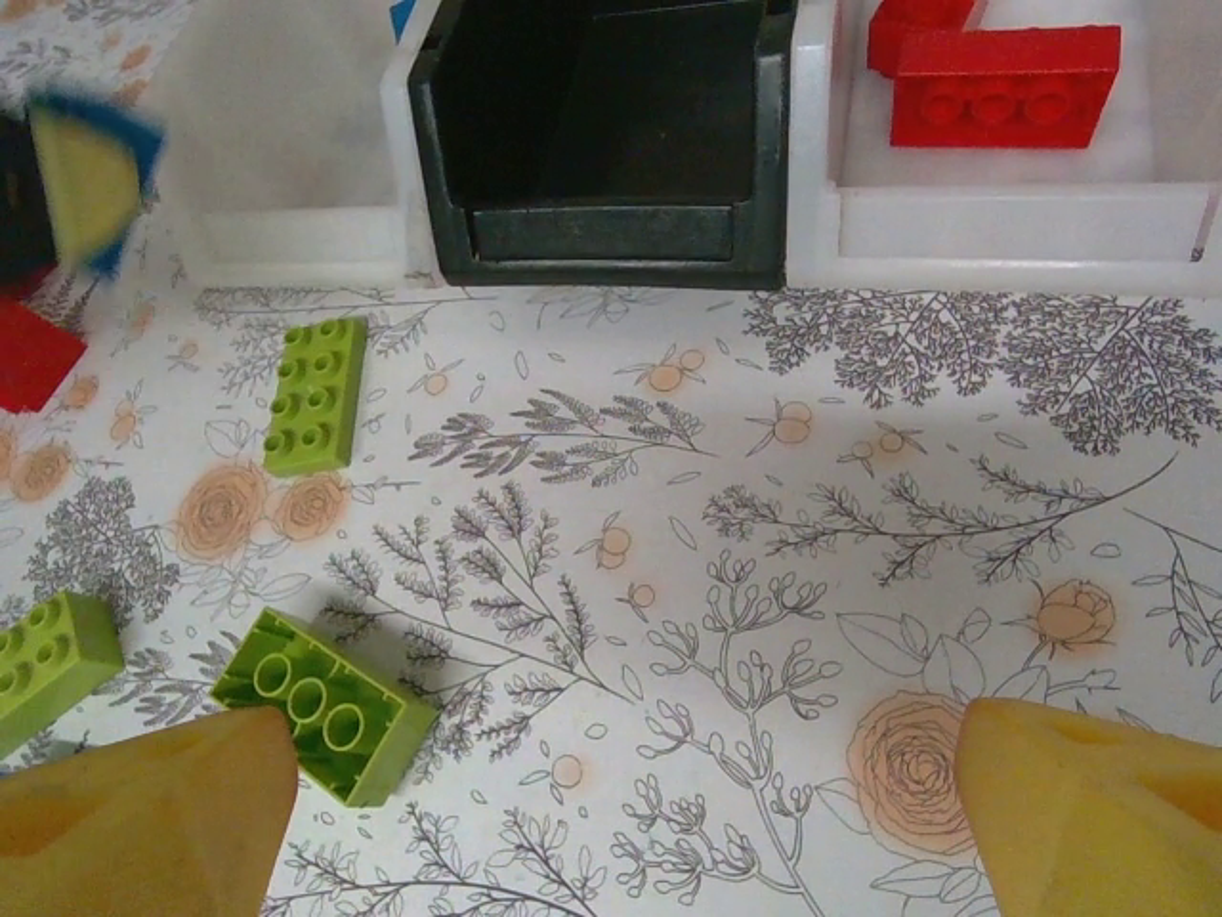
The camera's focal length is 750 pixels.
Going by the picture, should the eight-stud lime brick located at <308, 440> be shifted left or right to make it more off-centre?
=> Left
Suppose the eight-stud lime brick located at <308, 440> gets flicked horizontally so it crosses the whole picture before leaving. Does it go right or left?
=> Right
